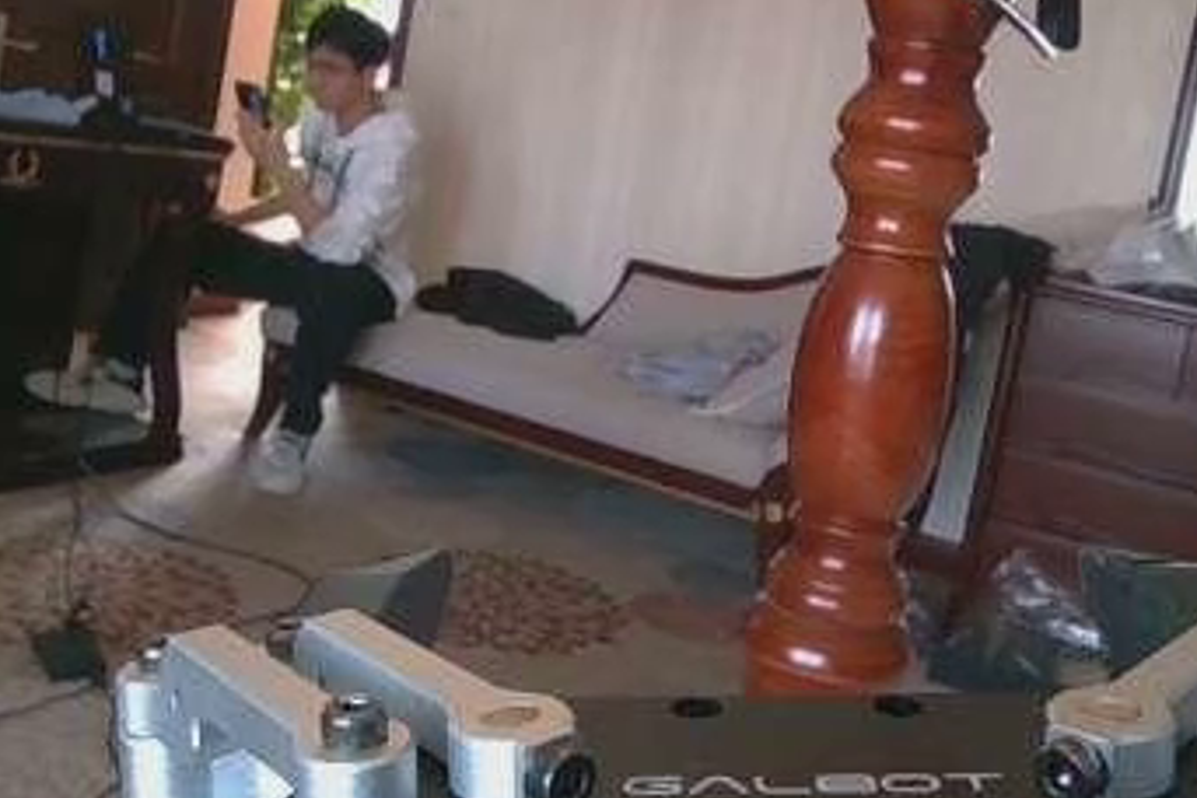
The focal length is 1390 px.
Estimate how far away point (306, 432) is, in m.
3.621
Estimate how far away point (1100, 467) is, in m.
3.123
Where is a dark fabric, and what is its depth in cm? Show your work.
Pixel: (498, 302)
Opposite edges: (440, 284), (577, 325)
Size in pixels = sqrt((577 - 440)^2 + (325 - 284)^2) = 143 px
Physical size ≈ 42.7 cm
Distance from the camera = focal length * physical size / size in pixels = 1390 * 42.7 / 143 = 415.1 cm
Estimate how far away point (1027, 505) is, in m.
3.194
